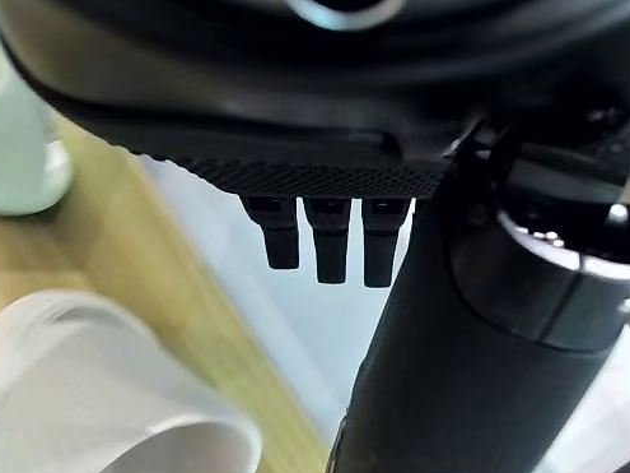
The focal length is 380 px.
Checking: how far is the point at (242, 374) from my camera right now? Answer in millimetres. Answer: 294mm
Need the closer of the point at (141, 218) and the point at (578, 386) to the camera. Answer: The point at (578, 386)
Determine whether the point at (367, 427) is positioned at a distance of less than 30mm from the camera. Answer: No
